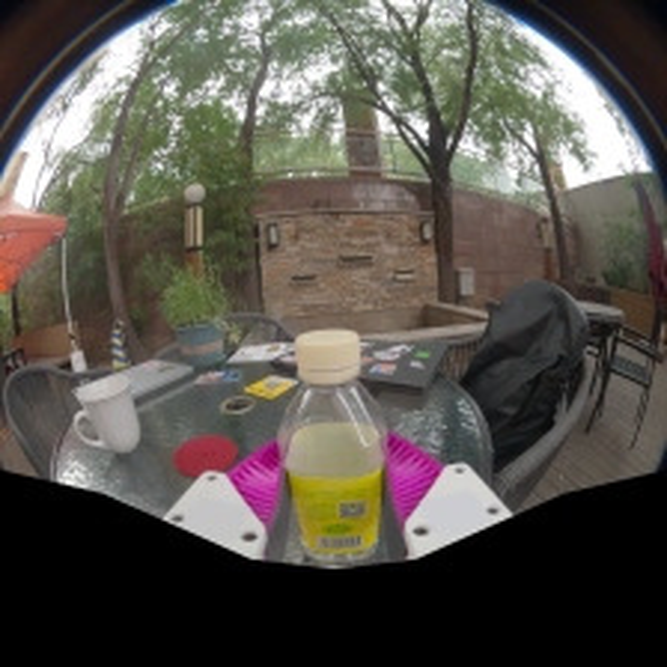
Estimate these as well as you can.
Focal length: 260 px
Question: How far is the spot at (x=215, y=153) from where the picture was taken (centimetres)?
Answer: 243.4 cm from the camera.

Question: What's the distance from my viewpoint to the spot at (x=513, y=424) (centimetres)?
Answer: It's 38.9 cm away.

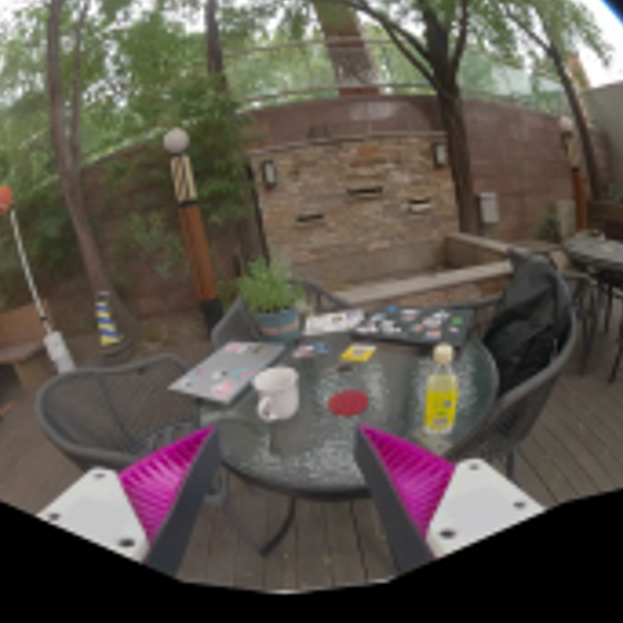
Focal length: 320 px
Question: How far is the brick wall at (x=358, y=191) from where the picture was taken (centimetres)?
Answer: 360.9 cm from the camera.

Question: What's the distance from my viewpoint to the yellow bottle at (x=439, y=395) (centimetres)?
Answer: It's 50.9 cm away.

